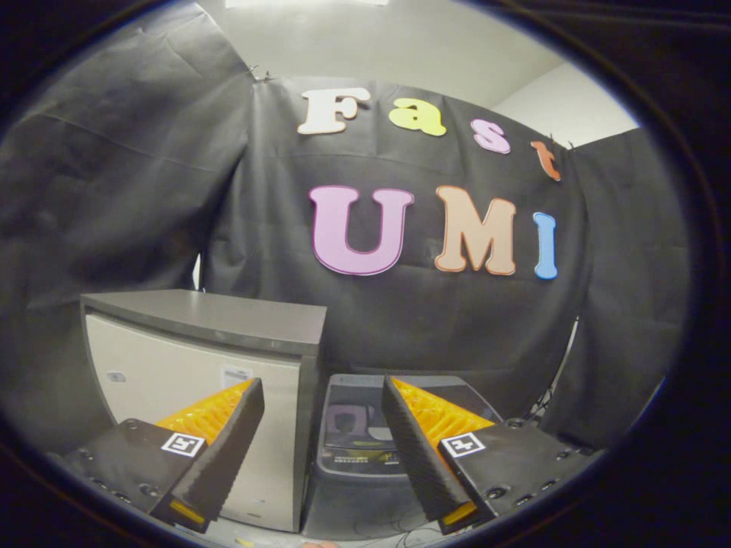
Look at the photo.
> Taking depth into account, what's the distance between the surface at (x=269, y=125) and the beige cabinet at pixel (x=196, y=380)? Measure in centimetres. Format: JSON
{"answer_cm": 91.8}
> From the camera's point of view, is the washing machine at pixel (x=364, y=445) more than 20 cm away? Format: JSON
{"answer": true}
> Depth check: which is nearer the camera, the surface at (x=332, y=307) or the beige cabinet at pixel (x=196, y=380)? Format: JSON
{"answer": "beige cabinet at pixel (x=196, y=380)"}
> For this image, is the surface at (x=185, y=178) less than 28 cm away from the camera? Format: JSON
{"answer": false}
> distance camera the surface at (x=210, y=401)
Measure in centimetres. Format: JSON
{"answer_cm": 9.1}
